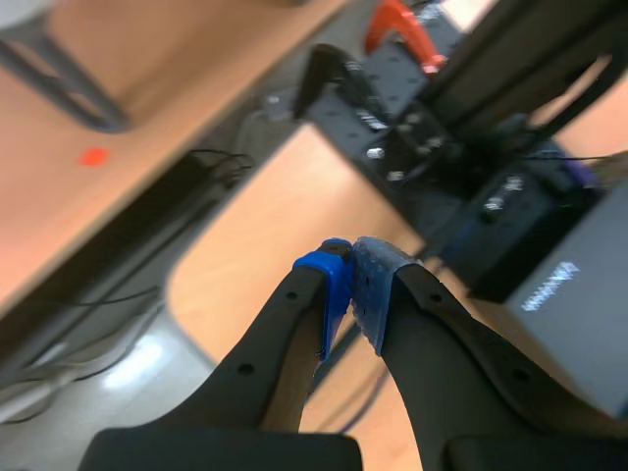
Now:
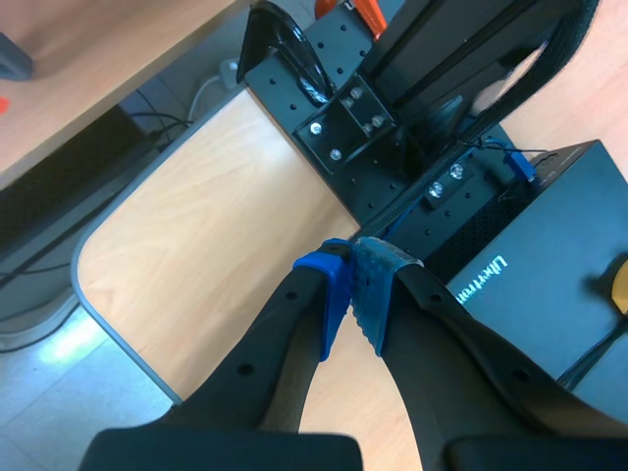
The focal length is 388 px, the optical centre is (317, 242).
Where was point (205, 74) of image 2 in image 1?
[249, 109]
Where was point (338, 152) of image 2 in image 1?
[396, 173]
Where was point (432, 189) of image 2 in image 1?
[491, 202]
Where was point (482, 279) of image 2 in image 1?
[547, 286]
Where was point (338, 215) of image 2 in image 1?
[400, 232]
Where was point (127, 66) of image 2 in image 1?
[203, 111]
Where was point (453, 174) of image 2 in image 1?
[512, 186]
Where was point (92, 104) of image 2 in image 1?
[175, 147]
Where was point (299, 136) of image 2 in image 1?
[361, 161]
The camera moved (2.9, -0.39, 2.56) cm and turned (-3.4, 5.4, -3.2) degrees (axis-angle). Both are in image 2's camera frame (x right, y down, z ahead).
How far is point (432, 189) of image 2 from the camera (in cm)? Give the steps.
In image 1: (491, 202)
Lens distortion: small
Corrected for the turn = (491, 202) rotated by (3.4, -5.4, 3.2) degrees = (452, 189)
Disparity in x = 452 - 432 = 20 px
Pixels from centre = 452 - 317 = 135 px
Depth = (focal length · move right - pixels from centre · move ahead) / disparity = (388 · 2.9 - 135 · 2.56) / 20 = (1125.2 - 345.6) / 20 = 779.6 / 20 = 39.0 cm
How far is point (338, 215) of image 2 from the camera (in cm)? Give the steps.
In image 1: (400, 232)
Lens distortion: small
Corrected for the turn = (400, 232) rotated by (3.4, -5.4, 3.2) degrees = (364, 213)
Disparity in x = 364 - 338 = 26 px
Pixels from centre = 364 - 317 = 47 px
Depth = (focal length · move right - pixels from centre · move ahead) / disparity = (388 · 2.9 - 47 · 2.56) / 26 = (1125.2 - 120.32) / 26 = 1004.88 / 26 = 38.6 cm
